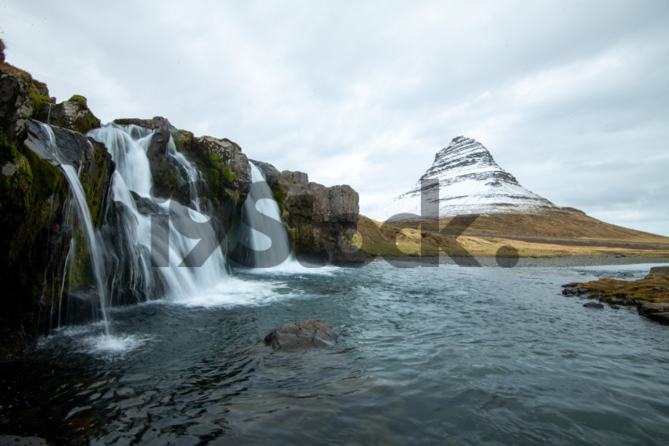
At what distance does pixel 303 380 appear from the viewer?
7406 millimetres

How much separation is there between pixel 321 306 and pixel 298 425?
34.4 feet

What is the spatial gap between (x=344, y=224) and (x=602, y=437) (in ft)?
129

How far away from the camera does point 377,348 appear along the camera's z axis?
978cm

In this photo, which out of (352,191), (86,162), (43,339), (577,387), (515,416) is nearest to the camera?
(515,416)

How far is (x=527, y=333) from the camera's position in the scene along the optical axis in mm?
11805

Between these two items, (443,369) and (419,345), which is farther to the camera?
(419,345)

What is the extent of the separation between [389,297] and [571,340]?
960cm

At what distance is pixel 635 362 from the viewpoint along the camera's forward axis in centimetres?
911

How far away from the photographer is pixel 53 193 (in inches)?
362

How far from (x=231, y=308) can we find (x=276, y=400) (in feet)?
29.8

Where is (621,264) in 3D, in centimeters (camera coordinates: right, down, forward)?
(5408, 779, 5897)

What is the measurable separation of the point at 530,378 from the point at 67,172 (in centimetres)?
1485

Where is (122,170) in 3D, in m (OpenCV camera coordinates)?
(-13.73, -3.39, 20.25)

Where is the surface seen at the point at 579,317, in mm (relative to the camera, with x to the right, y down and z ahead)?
(11383, 4403, 14523)

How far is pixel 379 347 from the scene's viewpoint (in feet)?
32.6

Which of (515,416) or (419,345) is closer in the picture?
(515,416)

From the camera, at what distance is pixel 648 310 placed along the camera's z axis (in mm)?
14734

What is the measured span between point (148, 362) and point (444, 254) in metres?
60.0

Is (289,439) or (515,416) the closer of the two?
(289,439)

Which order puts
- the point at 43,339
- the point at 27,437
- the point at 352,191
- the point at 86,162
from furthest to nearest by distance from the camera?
the point at 352,191, the point at 86,162, the point at 43,339, the point at 27,437

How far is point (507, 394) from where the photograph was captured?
7.06 metres

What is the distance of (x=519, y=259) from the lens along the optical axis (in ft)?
204
